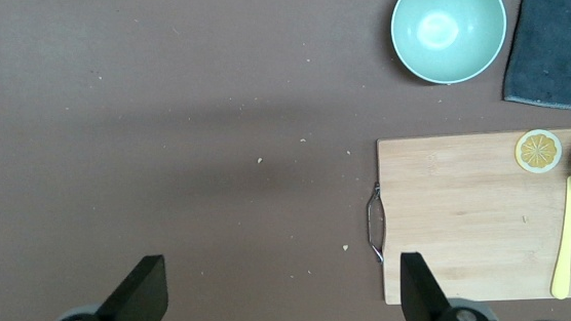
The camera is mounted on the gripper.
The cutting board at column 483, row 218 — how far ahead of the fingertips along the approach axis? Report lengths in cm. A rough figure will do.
The cutting board at column 483, row 218 is 35 cm ahead.
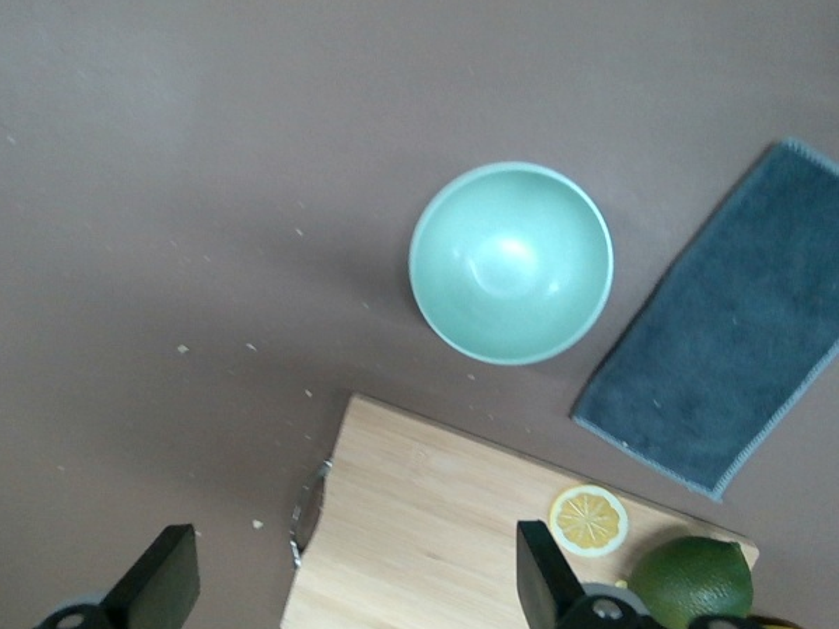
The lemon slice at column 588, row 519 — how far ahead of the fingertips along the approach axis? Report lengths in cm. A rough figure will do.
The lemon slice at column 588, row 519 is 24 cm ahead.
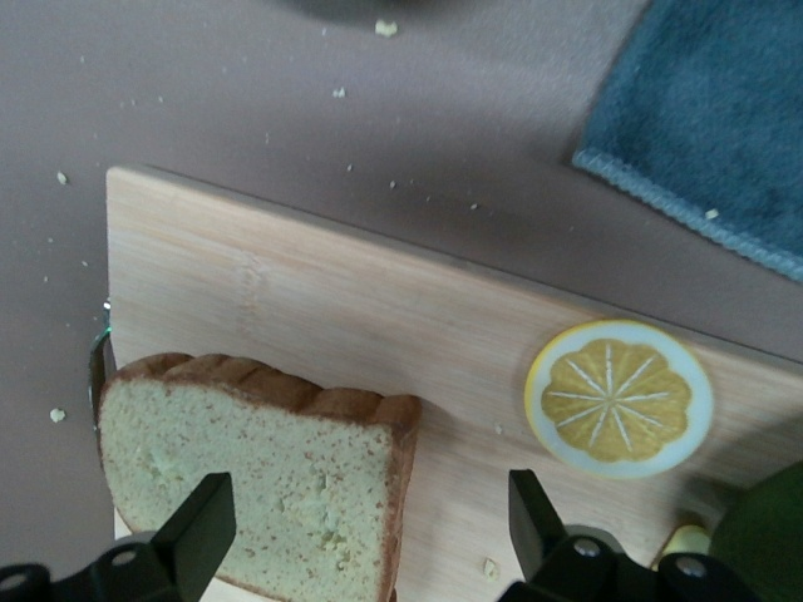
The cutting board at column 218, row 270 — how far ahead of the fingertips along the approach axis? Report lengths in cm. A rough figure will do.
The cutting board at column 218, row 270 is 4 cm ahead.
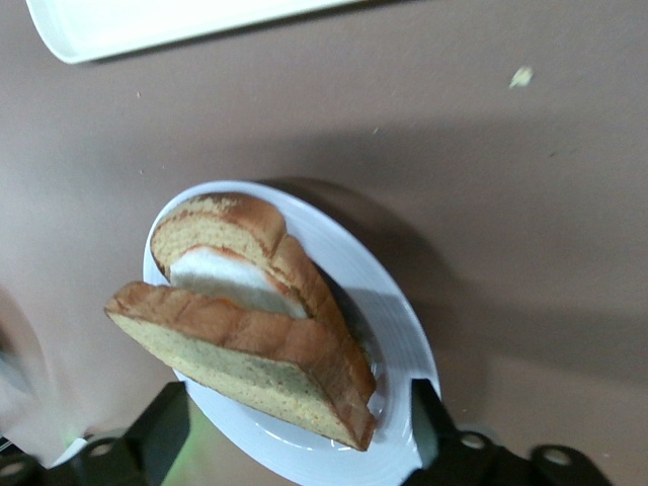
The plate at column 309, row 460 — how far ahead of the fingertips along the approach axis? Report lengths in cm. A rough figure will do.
The plate at column 309, row 460 is 8 cm ahead.
